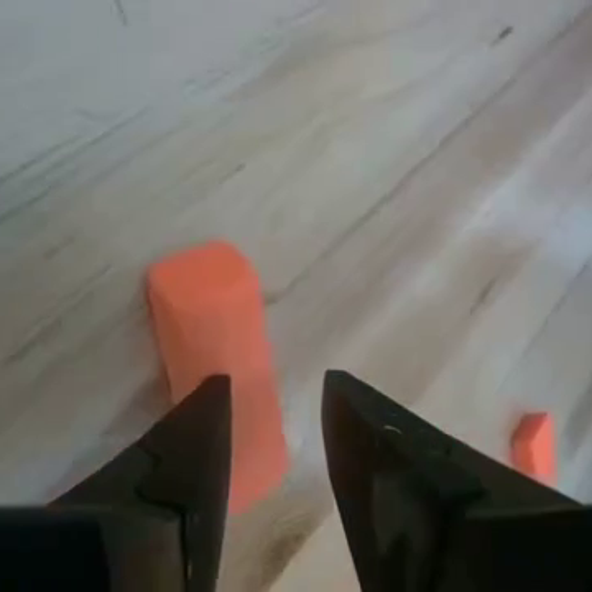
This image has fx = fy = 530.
Query: Tell me the sideways distance I'd have to cover to line up with the orange stick at pixel (216, 365). Use a full sentence.
Result: The left/right gap between the gripper fingers and the orange stick at pixel (216, 365) measures 1.3 cm left.
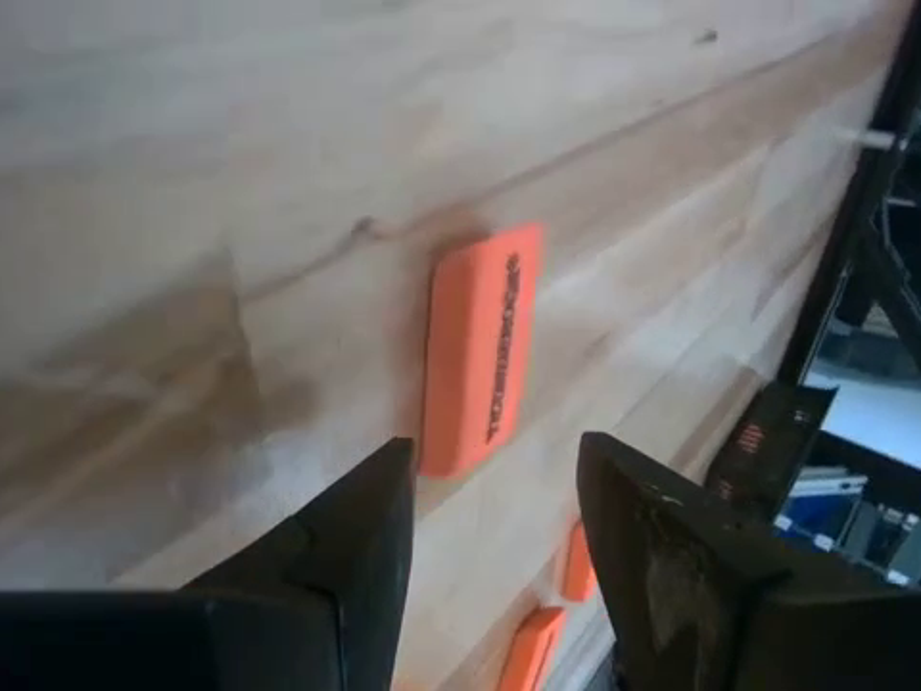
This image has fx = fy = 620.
Query: Tell me the sideways distance I'd have to cover to line up with the stick at pixel (482, 350). Use a full sentence.
Result: The left/right gap between the gripper fingers and the stick at pixel (482, 350) measures 0.4 cm left.
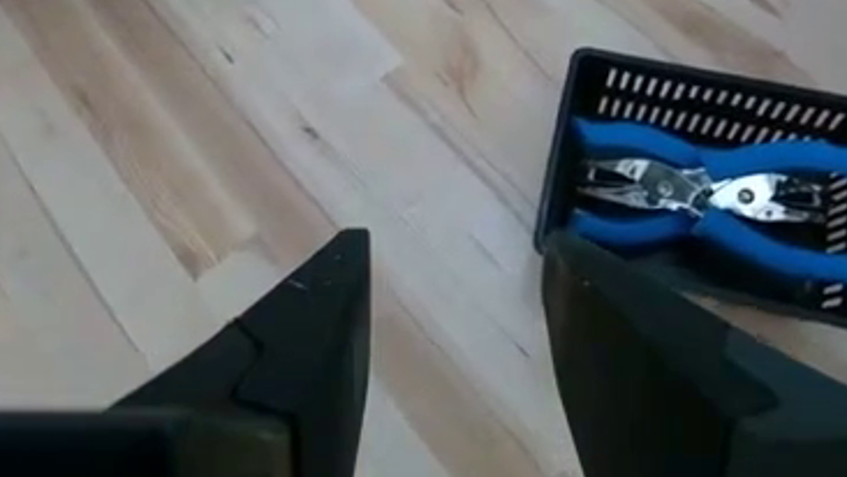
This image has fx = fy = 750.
Query: Tell me the sideways distance I'd have to cover to line up with the black tray at pixel (730, 93). Use a full sentence.
Result: The left/right gap between the gripper fingers and the black tray at pixel (730, 93) measures 15.7 cm right.
